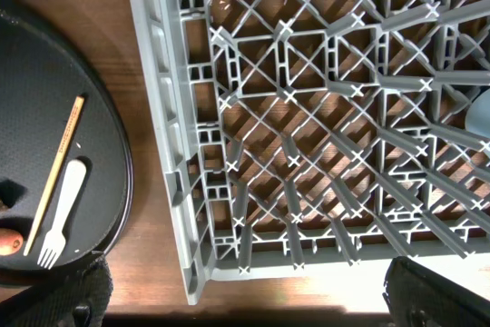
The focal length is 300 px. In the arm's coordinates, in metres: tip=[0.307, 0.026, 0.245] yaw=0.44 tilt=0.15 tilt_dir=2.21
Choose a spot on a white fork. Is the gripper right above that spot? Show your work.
White fork: at (54, 241)
Going straight down, the gripper lands at: (256, 132)
Gap right in the picture ≈ -0.268 m
Gap up in the picture ≈ -0.152 m
Picture right, in the arm's axes = (cos(yaw), sin(yaw)) = (cos(0.44), sin(0.44)) = (0.905, 0.426)
Picture up, in the arm's axes = (-sin(yaw), cos(yaw)) = (-0.426, 0.905)
Move = gap right · picture right + gap up · picture up = -0.268 · (0.905, 0.426) + (-0.152) · (-0.426, 0.905) = (-0.178, -0.252) m
Target = tip + move = (0.307, 0.026) + (-0.178, -0.252) = (0.129, -0.226) m
Length of the move = √((-0.178)² + (-0.252)²) = 0.309 m
Lined up (within 0.02 m)? 0.309 ≥ 0.02, so no
